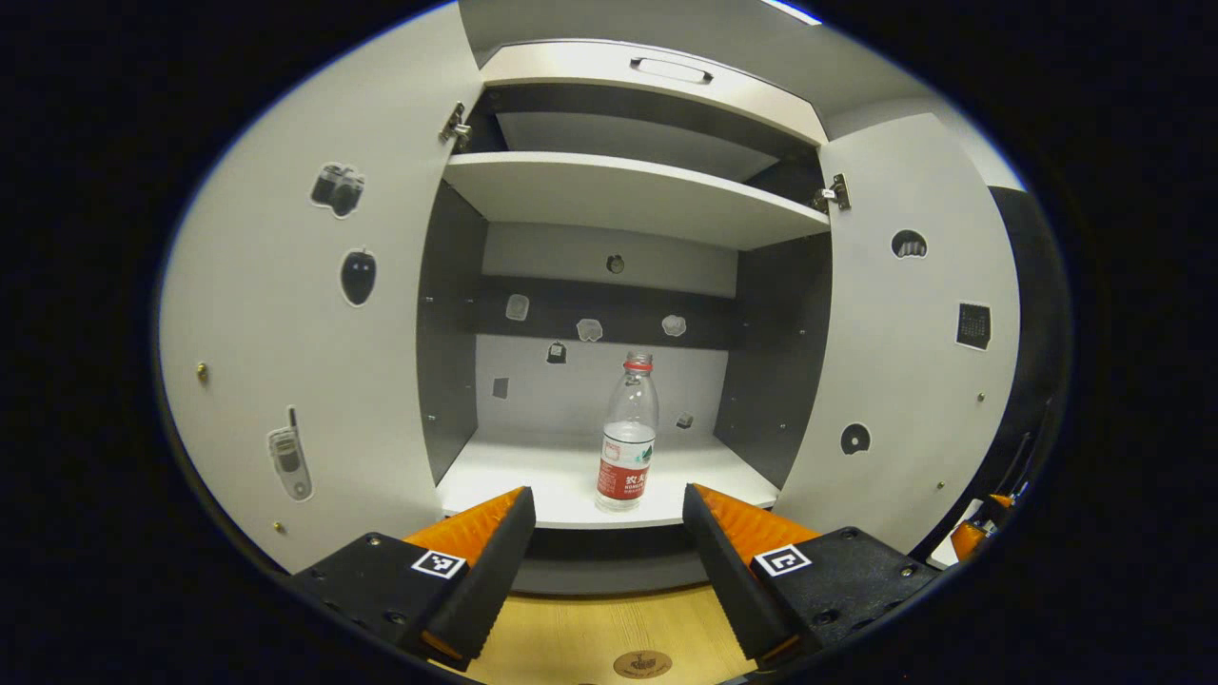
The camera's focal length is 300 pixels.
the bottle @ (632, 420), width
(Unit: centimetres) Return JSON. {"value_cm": 5.7}
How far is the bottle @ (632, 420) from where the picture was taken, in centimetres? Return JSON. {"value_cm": 31.4}
